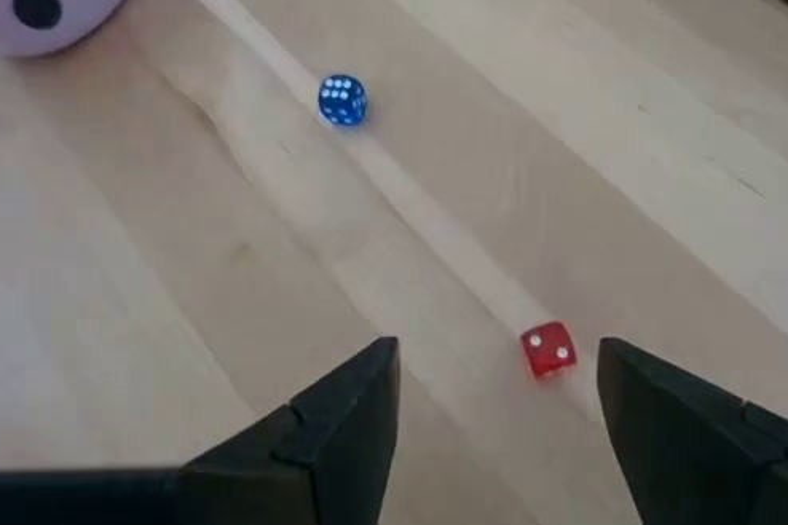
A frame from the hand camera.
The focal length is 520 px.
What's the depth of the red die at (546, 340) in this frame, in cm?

15.8 cm.

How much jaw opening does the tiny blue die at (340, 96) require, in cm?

1.8 cm.

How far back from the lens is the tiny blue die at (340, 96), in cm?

19.1 cm.

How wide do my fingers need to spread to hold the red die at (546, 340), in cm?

1.4 cm.

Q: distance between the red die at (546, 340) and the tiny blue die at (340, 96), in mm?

116 mm.

